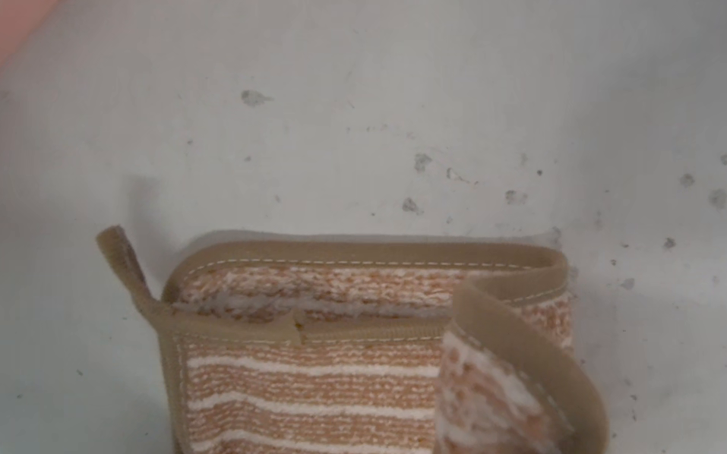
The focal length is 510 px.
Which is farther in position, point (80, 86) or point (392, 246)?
point (80, 86)

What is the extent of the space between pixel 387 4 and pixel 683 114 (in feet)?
0.309

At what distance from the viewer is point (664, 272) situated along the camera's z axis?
140 millimetres

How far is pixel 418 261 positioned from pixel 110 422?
126 millimetres

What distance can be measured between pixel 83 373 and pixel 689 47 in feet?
0.739

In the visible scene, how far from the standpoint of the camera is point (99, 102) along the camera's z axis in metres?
0.196

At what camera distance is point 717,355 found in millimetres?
135

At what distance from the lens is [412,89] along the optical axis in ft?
0.530

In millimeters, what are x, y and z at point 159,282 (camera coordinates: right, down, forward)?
(-66, 18, 194)

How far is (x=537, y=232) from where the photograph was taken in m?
0.152

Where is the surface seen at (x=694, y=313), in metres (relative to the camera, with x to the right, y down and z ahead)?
(0.101, 0.025, 0.137)

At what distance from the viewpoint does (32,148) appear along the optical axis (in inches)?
8.08

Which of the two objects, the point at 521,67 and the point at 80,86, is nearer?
the point at 521,67

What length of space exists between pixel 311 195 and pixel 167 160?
50 millimetres

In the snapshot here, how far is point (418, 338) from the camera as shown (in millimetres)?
159

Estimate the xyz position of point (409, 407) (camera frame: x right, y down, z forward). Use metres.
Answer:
(0.015, 0.054, 0.163)

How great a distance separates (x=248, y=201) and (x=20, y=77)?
86mm

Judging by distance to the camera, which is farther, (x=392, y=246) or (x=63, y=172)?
(x=63, y=172)

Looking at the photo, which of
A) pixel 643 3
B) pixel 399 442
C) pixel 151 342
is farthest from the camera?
pixel 151 342

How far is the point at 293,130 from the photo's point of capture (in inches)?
6.88

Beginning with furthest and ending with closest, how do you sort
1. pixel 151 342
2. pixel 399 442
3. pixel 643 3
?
pixel 151 342 → pixel 399 442 → pixel 643 3

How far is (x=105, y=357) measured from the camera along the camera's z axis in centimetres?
20.3

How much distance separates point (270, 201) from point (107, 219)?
0.058 meters
